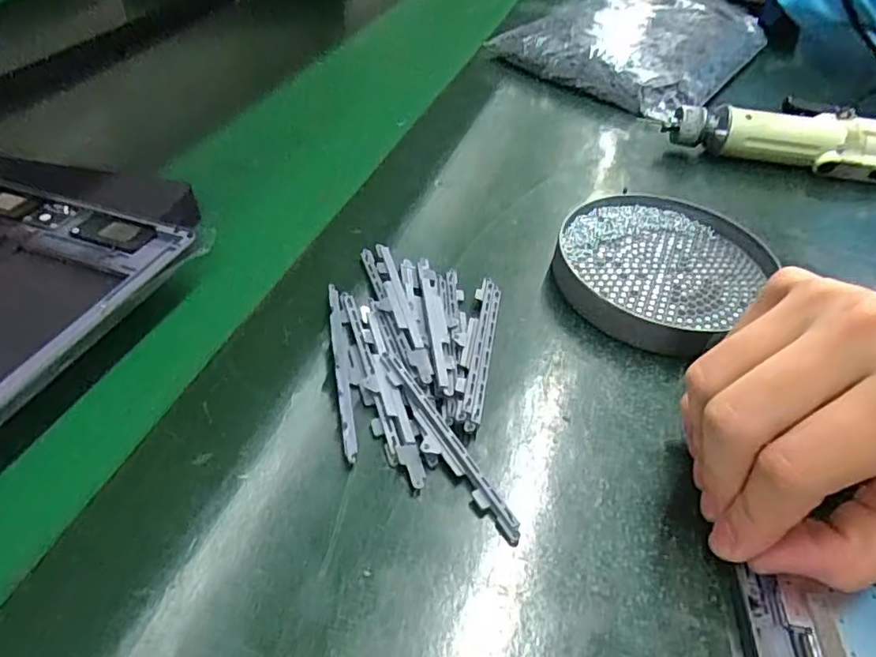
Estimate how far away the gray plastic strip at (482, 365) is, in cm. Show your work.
Endpoints: (490, 279), (467, 433)
Physical span: about 7.2 cm
Span in pixels = sqrt((490 - 467)^2 + (433 - 279)^2) = 156 px
Focal length: about 580 px
Distance from the camera = focal length * physical span / span in pixels = 580 * 7.2 / 156 = 26.8 cm
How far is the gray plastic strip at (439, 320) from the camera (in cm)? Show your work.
Endpoints: (426, 259), (449, 397)
Physical span: about 6.6 cm
Span in pixels = sqrt((449 - 426)^2 + (397 - 259)^2) = 140 px
Distance from the camera = focal length * physical span / span in pixels = 580 * 6.6 / 140 = 27.3 cm
